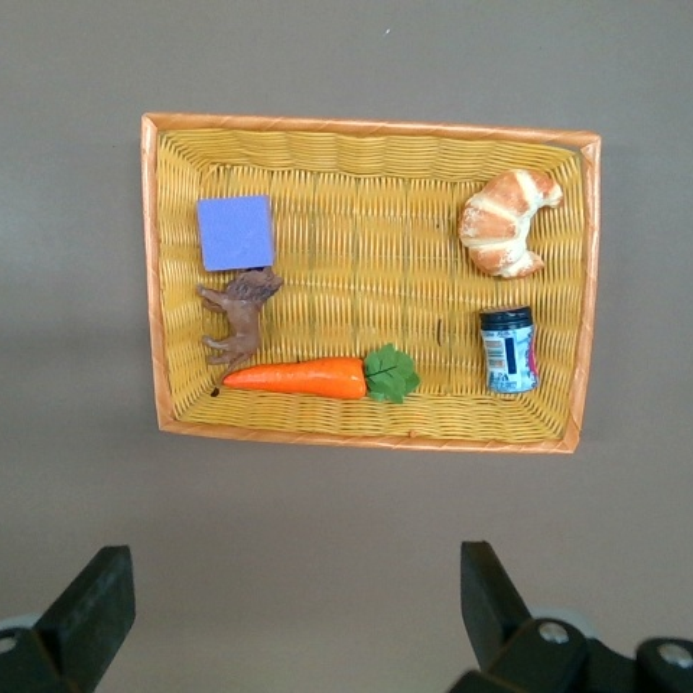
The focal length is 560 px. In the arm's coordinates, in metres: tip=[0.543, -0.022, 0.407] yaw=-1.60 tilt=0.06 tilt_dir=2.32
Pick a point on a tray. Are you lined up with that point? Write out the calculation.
Tray: pixel (370, 126)
Going straight down, the gripper lands at: (339, 343)
Offset right in the image ≈ 0.030 m
Offset up in the image ≈ 0.193 m
Image right, in the arm's axes = (cos(yaw), sin(yaw)) = (cos(-1.60), sin(-1.60)) = (-0.029, -1.000)
Image up, in the arm's axes = (-sin(yaw), cos(yaw)) = (1.000, -0.029)
Move = offset right × image right + offset up × image up = 0.030 × (-0.029, -1.000) + 0.193 × (1.000, -0.029) = (0.192, -0.036) m
New position = tip + move = (0.543, -0.022) + (0.192, -0.036) = (0.735, -0.058) m
Length of the move = √(0.192² + (-0.036)²) = 0.195 m
Lined up (within 0.02 m)? 0.195 ≥ 0.02, so no
